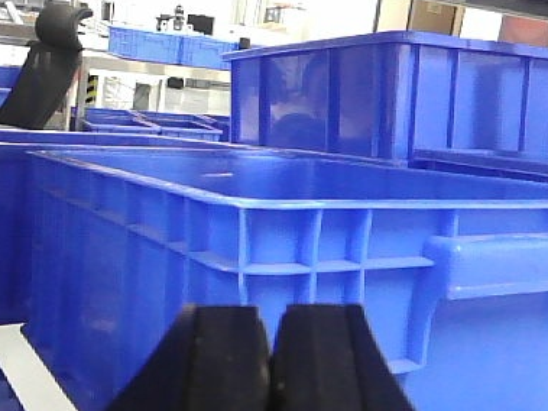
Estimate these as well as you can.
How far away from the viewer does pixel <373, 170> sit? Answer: 0.701m.
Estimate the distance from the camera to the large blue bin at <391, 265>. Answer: 0.328m.
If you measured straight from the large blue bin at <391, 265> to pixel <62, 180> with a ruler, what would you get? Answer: 0.289m.
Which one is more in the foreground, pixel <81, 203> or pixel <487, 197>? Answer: Pixel <81, 203>.
